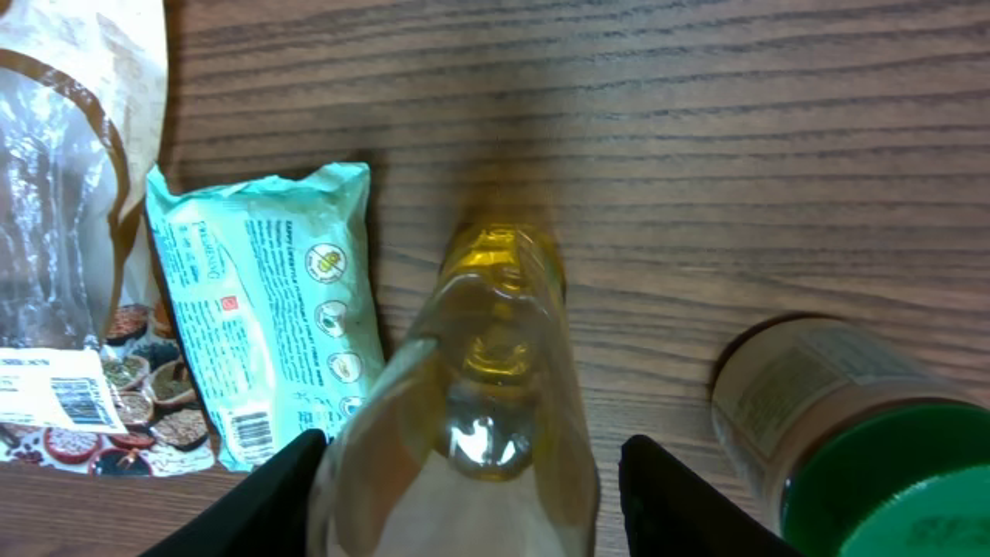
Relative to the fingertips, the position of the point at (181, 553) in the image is lower.
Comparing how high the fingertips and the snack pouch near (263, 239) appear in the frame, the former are lower.
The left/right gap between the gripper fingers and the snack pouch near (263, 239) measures 73 mm to the left.
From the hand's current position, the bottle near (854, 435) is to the right.
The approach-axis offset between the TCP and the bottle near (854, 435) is 25 mm.
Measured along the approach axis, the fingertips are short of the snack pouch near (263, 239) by 77 mm.
